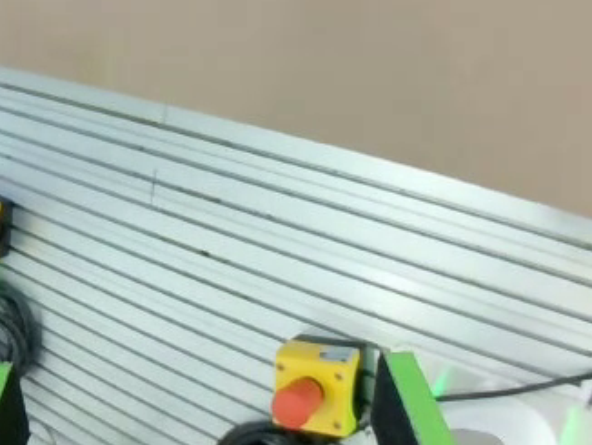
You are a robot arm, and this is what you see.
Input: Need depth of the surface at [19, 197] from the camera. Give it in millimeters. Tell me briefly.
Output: The z-distance from the camera to the surface at [19, 197] is 789 millimeters.
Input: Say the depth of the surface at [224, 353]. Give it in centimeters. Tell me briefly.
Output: In camera coordinates, the surface at [224, 353] has a depth of 70.4 centimeters.
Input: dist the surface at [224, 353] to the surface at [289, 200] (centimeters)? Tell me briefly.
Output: The estimated distance from the surface at [289, 200] to the surface at [224, 353] is 19.0 centimeters.
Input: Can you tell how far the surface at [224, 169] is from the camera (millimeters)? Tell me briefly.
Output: Relative to the camera, the surface at [224, 169] sits at a depth of 658 millimeters.
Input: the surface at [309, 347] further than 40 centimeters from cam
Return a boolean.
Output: true
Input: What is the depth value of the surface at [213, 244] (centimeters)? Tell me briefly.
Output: The estimated depth of the surface at [213, 244] from the camera is 68.2 centimeters.
